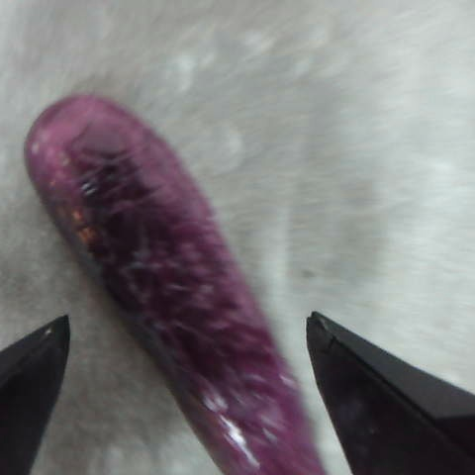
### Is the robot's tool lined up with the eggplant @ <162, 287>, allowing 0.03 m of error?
yep

